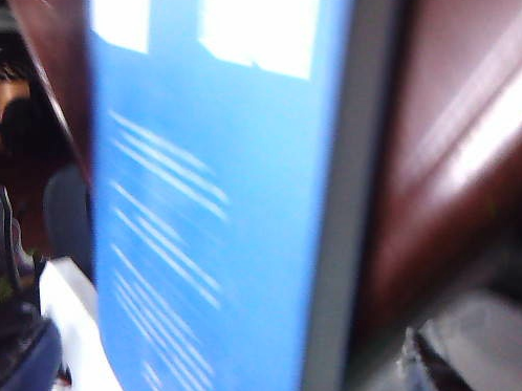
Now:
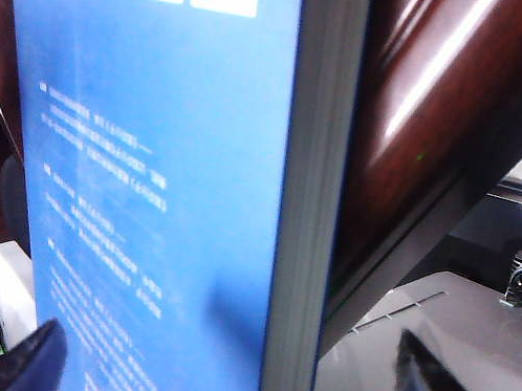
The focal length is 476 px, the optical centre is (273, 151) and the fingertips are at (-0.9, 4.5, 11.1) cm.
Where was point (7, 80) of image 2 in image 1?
[76, 108]
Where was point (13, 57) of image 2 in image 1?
[82, 89]
